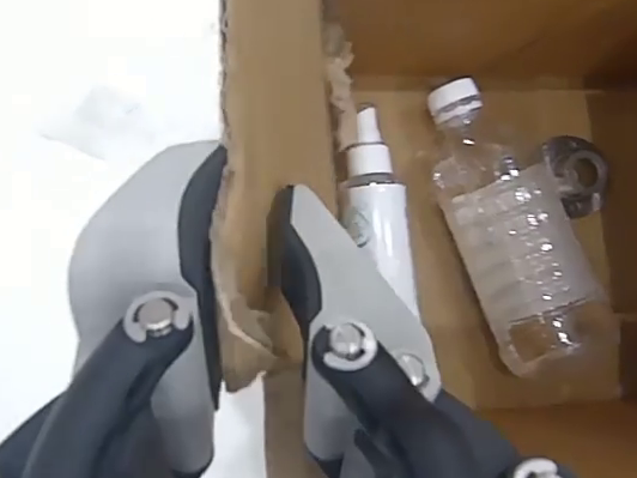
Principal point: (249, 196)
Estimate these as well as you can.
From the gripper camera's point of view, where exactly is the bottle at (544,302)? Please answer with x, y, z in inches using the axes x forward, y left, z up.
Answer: (12.7, -6.3, -2.4)
